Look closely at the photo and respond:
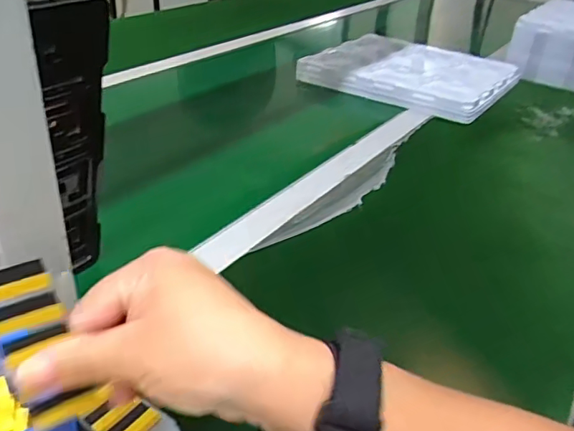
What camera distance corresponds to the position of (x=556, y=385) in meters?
0.417

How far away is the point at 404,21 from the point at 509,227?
1494 millimetres

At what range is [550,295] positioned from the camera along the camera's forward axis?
1.461ft

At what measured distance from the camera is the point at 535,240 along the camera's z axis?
476 millimetres

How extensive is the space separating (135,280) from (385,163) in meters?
0.480

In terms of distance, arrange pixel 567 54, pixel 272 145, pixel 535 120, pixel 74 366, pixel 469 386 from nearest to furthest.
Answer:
pixel 74 366 < pixel 469 386 < pixel 535 120 < pixel 567 54 < pixel 272 145

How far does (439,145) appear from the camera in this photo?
0.715 m

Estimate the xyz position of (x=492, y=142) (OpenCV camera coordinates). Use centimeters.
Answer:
(27.0, -9.6, 71.2)

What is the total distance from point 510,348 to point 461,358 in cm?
4.5

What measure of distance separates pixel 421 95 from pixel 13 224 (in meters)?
0.638

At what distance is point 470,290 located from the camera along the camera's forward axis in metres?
0.487

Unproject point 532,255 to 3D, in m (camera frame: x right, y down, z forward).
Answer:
(0.211, 0.035, 0.468)

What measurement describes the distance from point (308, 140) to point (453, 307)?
59.6 centimetres

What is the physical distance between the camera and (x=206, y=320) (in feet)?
0.748

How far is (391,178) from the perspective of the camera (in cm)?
62.4

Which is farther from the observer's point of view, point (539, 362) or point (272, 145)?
point (272, 145)

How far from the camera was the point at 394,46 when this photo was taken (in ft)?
3.341

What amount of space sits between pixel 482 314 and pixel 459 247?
6.6 cm

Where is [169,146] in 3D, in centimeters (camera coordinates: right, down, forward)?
(-25.7, -15.1, 118.6)

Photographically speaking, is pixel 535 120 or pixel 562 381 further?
pixel 535 120

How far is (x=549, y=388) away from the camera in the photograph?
41.9 centimetres

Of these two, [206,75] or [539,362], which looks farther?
[206,75]

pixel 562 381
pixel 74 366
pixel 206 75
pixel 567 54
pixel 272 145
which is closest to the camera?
pixel 74 366
